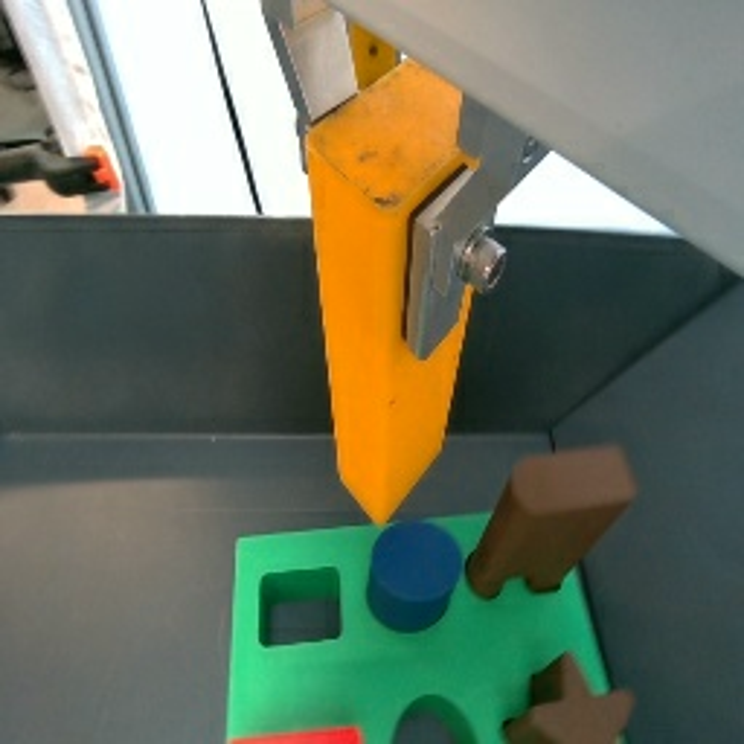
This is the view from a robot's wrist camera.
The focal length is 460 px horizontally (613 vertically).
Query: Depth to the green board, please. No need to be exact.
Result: ~278 mm
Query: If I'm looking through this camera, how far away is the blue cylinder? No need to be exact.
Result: ~255 mm
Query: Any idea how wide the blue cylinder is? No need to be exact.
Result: ~48 mm
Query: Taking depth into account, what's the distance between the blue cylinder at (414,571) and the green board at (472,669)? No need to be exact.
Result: ~71 mm
